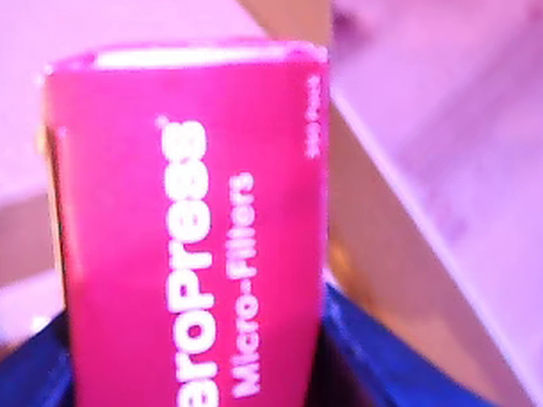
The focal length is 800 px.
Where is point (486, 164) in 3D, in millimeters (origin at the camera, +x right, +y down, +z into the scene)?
(96, -18, 375)

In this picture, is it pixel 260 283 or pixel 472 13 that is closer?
pixel 260 283

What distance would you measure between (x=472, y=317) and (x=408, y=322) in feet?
0.136

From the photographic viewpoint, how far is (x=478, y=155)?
377mm

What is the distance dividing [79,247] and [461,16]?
0.362 meters

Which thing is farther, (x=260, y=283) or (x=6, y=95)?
(x=6, y=95)

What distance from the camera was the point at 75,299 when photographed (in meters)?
0.098

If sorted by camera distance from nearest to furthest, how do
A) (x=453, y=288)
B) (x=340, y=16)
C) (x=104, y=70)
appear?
(x=104, y=70) → (x=453, y=288) → (x=340, y=16)

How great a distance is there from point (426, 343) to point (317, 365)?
0.183m

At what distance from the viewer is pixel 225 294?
10.1 cm

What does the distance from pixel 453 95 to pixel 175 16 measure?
0.452 feet

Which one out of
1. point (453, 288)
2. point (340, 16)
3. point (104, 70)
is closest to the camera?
point (104, 70)

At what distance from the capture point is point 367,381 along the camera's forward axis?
0.098 metres

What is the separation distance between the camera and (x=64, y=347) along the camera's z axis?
104 millimetres

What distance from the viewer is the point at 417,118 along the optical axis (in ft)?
1.256

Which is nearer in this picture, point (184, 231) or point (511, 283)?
point (184, 231)

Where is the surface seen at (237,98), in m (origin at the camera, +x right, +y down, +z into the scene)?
(-0.004, -0.012, 0.094)

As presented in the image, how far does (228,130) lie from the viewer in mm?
95

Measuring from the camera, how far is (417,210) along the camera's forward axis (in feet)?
0.890

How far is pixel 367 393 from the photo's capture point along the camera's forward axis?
0.097 meters

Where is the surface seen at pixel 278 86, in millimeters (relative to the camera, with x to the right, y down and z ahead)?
(1, -14, 97)

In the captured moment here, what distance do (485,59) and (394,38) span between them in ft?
0.147
